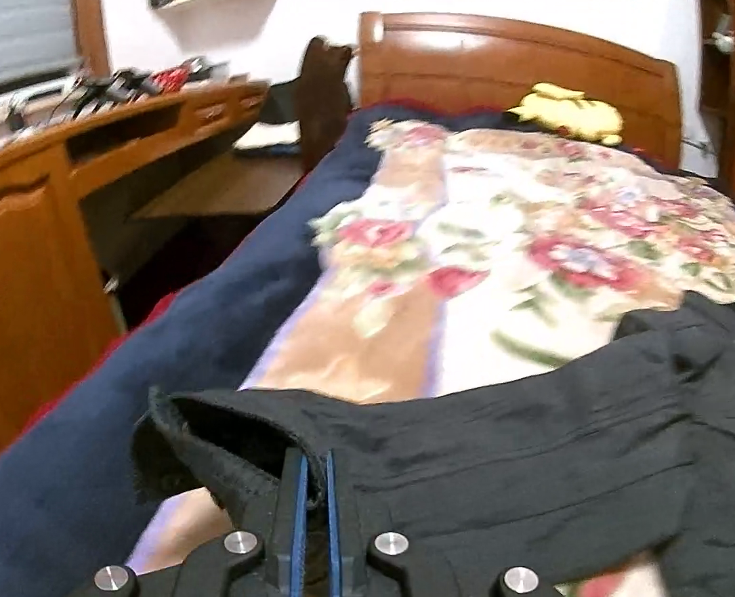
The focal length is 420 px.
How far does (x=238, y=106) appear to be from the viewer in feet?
4.846

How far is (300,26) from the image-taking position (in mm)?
1573

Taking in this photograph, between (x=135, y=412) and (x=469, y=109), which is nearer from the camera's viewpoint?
(x=135, y=412)

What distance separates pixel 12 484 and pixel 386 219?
2.012ft

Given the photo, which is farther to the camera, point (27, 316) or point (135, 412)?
point (27, 316)

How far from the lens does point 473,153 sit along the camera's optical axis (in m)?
1.152

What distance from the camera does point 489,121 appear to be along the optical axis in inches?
54.66

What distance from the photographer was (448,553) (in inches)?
7.86

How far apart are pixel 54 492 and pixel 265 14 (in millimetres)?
1966

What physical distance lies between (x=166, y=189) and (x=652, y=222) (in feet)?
4.342

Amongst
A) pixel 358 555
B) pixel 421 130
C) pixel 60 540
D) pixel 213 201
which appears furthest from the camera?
pixel 421 130

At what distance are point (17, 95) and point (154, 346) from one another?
1.200 meters

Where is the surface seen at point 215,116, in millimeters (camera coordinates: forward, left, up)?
(1332, 510, 663)

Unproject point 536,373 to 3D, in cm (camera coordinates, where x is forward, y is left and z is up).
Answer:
(35.0, -15.1, -6.1)

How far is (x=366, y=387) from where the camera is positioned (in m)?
0.336

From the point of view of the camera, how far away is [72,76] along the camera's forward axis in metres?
1.076

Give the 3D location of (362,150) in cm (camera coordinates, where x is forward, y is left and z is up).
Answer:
(113.4, 0.6, 41.6)

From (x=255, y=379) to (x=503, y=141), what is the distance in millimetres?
1218

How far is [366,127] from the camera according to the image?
1.355 m

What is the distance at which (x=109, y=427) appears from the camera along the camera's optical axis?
0.270 meters

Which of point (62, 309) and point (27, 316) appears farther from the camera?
point (62, 309)

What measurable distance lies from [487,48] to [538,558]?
1.784m

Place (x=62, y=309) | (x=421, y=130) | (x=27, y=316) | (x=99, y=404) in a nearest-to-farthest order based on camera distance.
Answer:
(x=99, y=404), (x=27, y=316), (x=62, y=309), (x=421, y=130)
